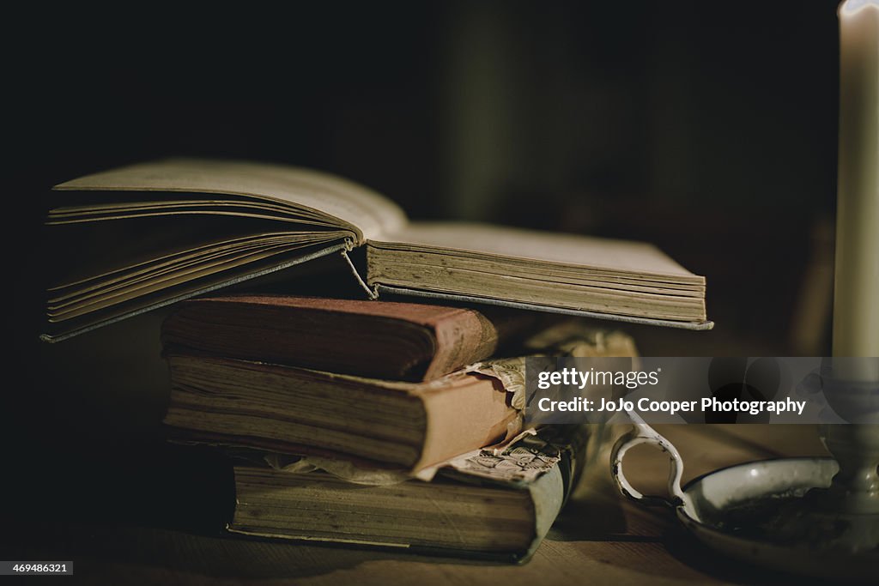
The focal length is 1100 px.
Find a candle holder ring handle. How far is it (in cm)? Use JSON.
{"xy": [673, 471], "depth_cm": 38.1}
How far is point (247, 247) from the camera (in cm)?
39.9
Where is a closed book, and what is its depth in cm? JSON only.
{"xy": [346, 332], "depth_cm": 37.3}
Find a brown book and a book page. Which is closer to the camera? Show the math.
Brown book: pixel (361, 406), depth: about 37.0 cm
Book page: pixel (258, 188), depth: about 42.2 cm
Compare the depths: 37.0 < 42.2
Closer: brown book
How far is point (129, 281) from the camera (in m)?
0.40
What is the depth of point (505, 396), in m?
0.40
